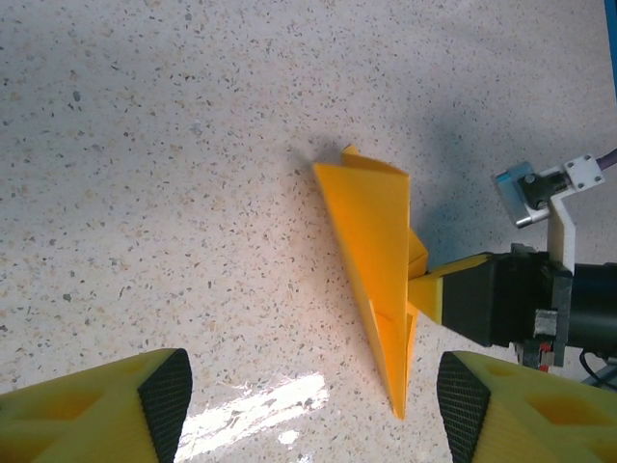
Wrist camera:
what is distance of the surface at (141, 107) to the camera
8.4 in
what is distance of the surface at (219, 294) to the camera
9.0 in
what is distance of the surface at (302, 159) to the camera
10.5 in
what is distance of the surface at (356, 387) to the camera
10.9 in
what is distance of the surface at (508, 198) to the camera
9.6 in
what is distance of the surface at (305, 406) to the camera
10.0 in
